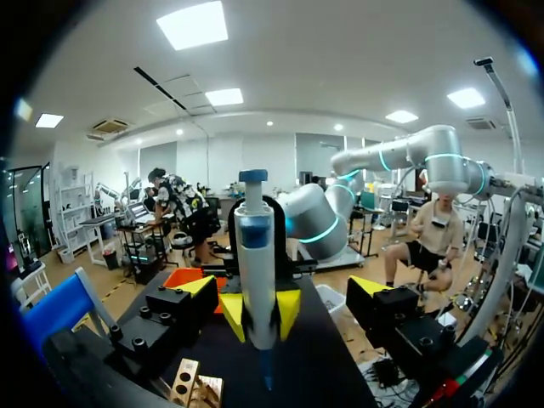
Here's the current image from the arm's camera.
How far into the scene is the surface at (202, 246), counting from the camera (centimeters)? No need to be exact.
224 cm
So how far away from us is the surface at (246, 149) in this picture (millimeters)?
4997 mm
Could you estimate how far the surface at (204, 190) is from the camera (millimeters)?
4132 mm
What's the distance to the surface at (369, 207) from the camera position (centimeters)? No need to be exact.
236 cm
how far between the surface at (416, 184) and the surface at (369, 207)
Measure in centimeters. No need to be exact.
499 cm
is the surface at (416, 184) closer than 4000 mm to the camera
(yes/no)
No
